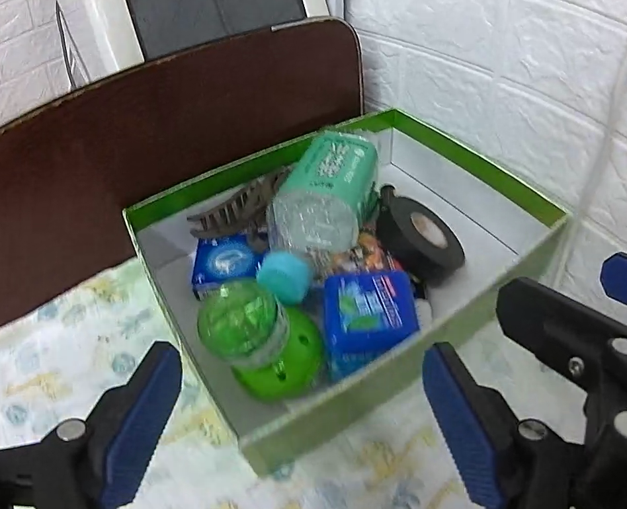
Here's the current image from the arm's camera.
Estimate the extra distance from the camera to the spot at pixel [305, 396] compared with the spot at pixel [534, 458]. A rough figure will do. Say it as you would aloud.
one hundred eighty-four millimetres
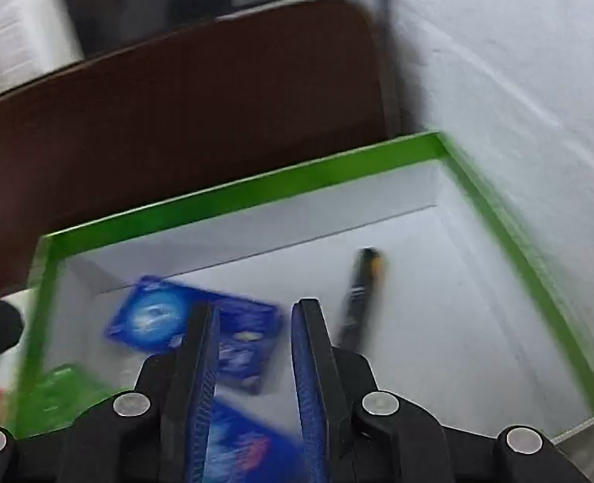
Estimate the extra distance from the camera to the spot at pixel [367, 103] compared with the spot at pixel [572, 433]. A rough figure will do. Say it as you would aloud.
one hundred thirty-four millimetres
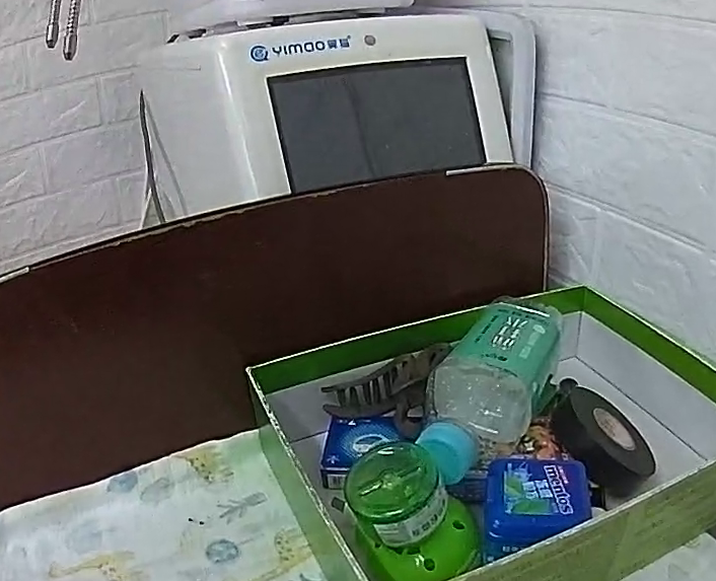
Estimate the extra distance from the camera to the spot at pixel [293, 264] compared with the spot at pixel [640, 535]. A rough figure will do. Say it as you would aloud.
one hundred thirteen millimetres
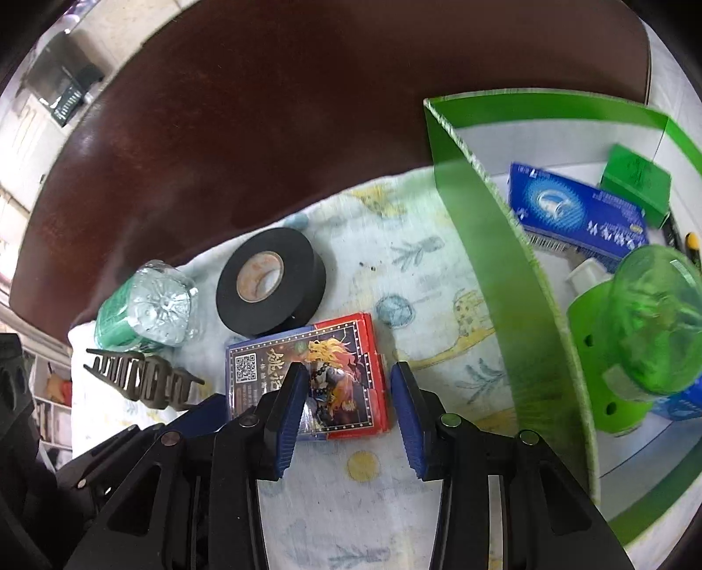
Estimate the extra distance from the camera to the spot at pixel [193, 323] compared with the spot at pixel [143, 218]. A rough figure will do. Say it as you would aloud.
thirty-seven millimetres
